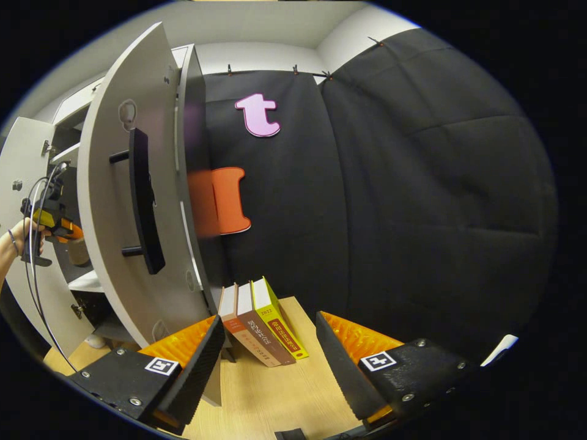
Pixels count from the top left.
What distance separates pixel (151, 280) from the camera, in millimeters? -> About 170 millimeters
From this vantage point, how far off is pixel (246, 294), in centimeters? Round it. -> About 45 centimeters
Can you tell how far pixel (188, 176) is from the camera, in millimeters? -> About 331 millimeters
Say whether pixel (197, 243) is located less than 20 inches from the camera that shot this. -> Yes
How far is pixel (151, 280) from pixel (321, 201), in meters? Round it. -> About 0.78 meters
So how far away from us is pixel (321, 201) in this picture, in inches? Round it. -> About 35 inches
